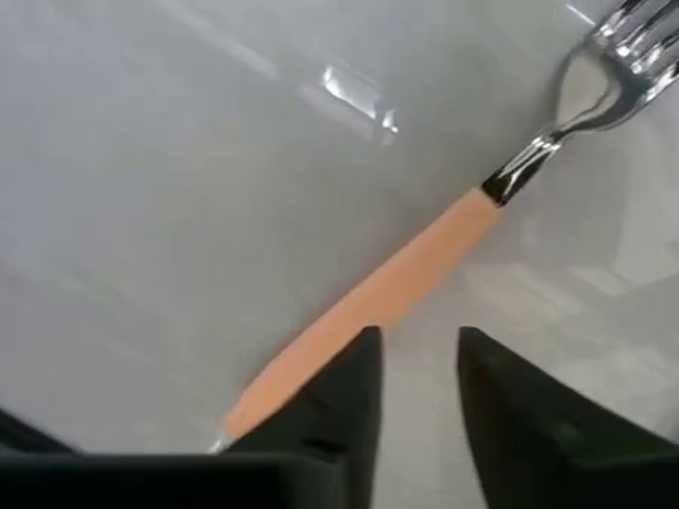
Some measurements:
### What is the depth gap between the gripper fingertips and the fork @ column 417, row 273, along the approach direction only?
4.5 cm.

